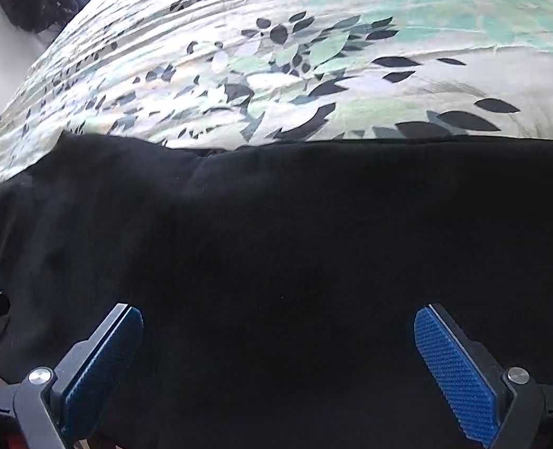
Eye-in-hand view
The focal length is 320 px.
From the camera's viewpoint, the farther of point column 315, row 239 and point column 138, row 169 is point column 138, row 169.
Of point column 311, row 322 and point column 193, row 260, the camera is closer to point column 311, row 322.
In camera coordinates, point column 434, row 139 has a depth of 6.3 inches.
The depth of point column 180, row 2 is 18.1 inches.
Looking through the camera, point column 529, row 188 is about 5.0 inches away.
